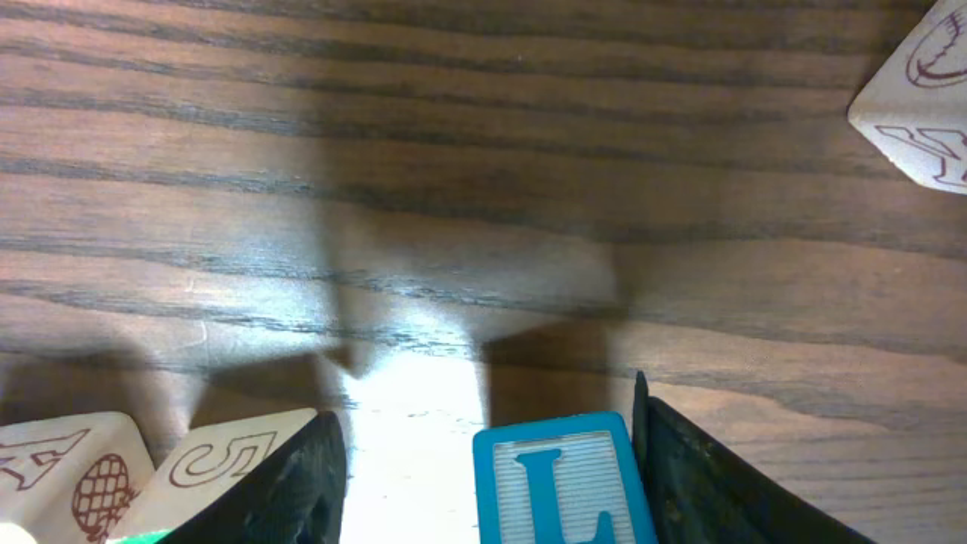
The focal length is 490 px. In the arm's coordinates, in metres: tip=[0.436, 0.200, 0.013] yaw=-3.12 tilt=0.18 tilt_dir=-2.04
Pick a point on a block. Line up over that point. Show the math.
Block: at (76, 461)
Where the gripper would land: (477, 449)
Error right in the image ≈ -0.077 m
Error up in the image ≈ -0.001 m
Image right, in the arm's axes = (cos(yaw), sin(yaw)) = (cos(-3.12), sin(-3.12)) = (-1.000, -0.022)
Image up, in the arm's axes = (-sin(yaw), cos(yaw)) = (0.022, -1.000)
Move = error right * image right + error up * image up = -0.077 * (-1.000, -0.022) + (-0.001) * (0.022, -1.000) = (0.077, 0.003) m
Target = tip + move = (0.436, 0.200) + (0.077, 0.003) = (0.513, 0.203) m
Distance to move = sqrt(0.077^2 + 0.003^2) = 0.077 m
Already lined up (within 0.02 m)? 0.077 >= 0.02, so no
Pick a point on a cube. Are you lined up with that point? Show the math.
Cube: at (222, 451)
Where the gripper would land: (477, 449)
Error right in the image ≈ -0.052 m
Error up in the image ≈ -0.004 m
Image right, in the arm's axes = (cos(yaw), sin(yaw)) = (cos(-3.12), sin(-3.12)) = (-1.000, -0.022)
Image up, in the arm's axes = (-sin(yaw), cos(yaw)) = (0.022, -1.000)
Move = error right * image right + error up * image up = -0.052 * (-1.000, -0.022) + (-0.004) * (0.022, -1.000) = (0.052, 0.005) m
Target = tip + move = (0.436, 0.200) + (0.052, 0.005) = (0.488, 0.205) m
Distance to move = sqrt(0.052^2 + 0.005^2) = 0.052 m
Lined up (within 0.02 m)? 0.052 >= 0.02, so no
